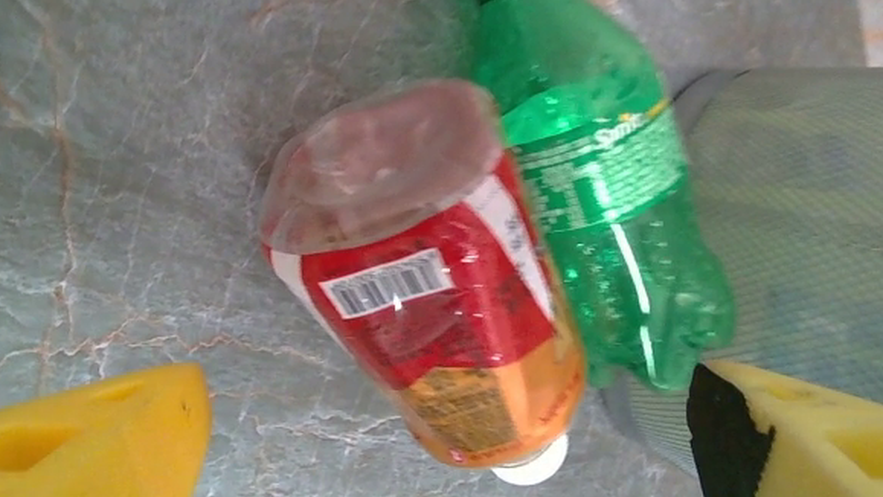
Operator: How far are the gripper fingertips from the red-labelled bottle seen at (x=421, y=316) (millimeters)?
Robot: About 36 mm
Operator: Exercise: find the lateral displacement from the fingertips to the green bottle seen at (x=603, y=185). Answer in millimeters.
Robot: Right by 44 mm
Operator: Robot, how far forward along the gripper's pointing direction is the green bottle seen at (x=603, y=185) from your fingertips (millimeters)?
Robot: About 81 mm
